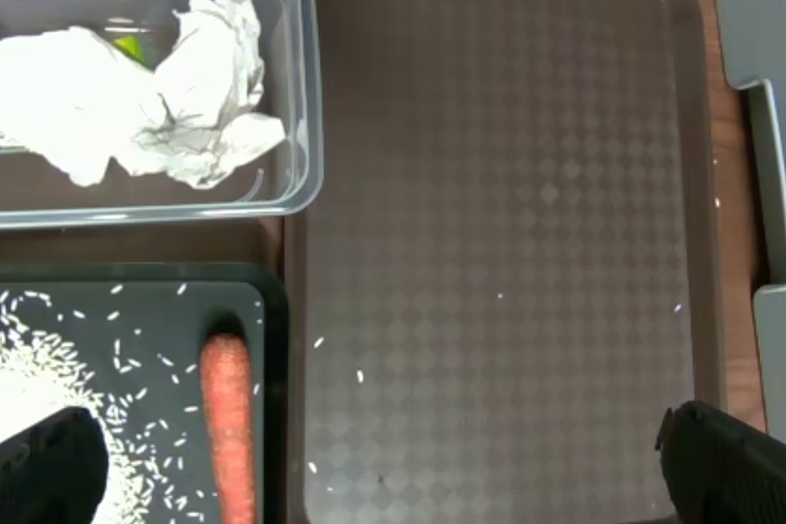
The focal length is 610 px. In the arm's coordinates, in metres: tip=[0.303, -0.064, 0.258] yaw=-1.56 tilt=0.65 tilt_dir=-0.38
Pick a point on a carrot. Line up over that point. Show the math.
Carrot: pixel (227, 354)
Going straight down, the gripper lands at: (245, 341)
Offset right in the picture ≈ -0.011 m
Offset up in the picture ≈ -0.005 m
Picture right, in the arm's axes = (cos(yaw), sin(yaw)) = (cos(-1.56), sin(-1.56)) = (0.011, -1.000)
Picture up, in the arm's axes = (-sin(yaw), cos(yaw)) = (1.000, 0.011)
Move = offset right * picture right + offset up * picture up = -0.011 * (0.011, -1.000) + (-0.005) * (1.000, 0.011) = (-0.005, 0.011) m
Target = tip + move = (0.303, -0.064) + (-0.005, 0.011) = (0.298, -0.053) m
Distance to move = sqrt((-0.005)^2 + 0.011^2) = 0.012 m
Lined up before moving (within 0.02 m)? 0.012 < 0.02, so yes
